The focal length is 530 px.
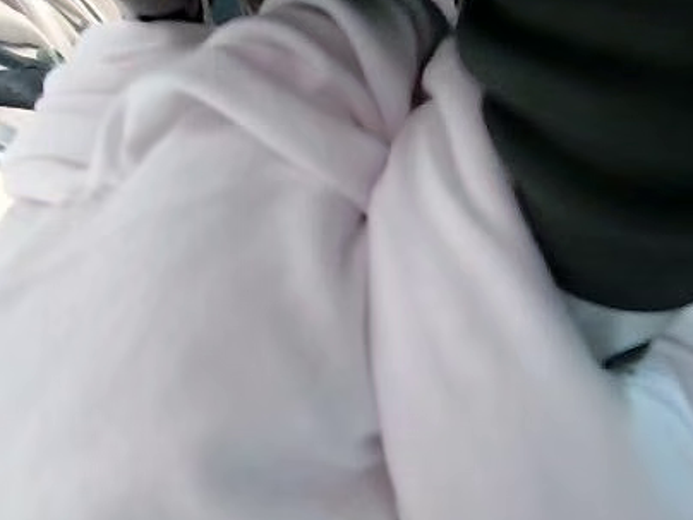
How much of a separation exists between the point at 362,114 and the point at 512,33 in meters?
0.024

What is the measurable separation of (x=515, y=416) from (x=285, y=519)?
40mm

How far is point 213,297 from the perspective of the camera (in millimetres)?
77

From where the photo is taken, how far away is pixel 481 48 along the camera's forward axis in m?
0.073

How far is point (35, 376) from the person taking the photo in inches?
3.38

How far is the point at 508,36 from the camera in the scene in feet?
0.227

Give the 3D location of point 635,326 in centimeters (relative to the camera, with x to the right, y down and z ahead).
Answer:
(4.4, 1.0, 8.5)

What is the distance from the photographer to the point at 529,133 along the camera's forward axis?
7.6 cm

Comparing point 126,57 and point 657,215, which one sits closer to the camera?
point 657,215

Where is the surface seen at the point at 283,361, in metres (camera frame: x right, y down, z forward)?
(-0.009, 0.015, 0.079)

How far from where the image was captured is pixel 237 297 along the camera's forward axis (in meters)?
0.078

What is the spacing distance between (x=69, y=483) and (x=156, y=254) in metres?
0.042

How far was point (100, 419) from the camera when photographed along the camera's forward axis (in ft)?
0.262

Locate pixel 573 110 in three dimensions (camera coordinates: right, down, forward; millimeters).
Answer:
(24, -16, 62)

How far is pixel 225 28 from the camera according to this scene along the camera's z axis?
8.2 cm

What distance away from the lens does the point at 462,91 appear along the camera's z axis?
0.276ft

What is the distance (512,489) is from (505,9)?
2.72 inches

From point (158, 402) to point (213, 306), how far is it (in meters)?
0.016

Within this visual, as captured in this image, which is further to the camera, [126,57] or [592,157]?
[126,57]
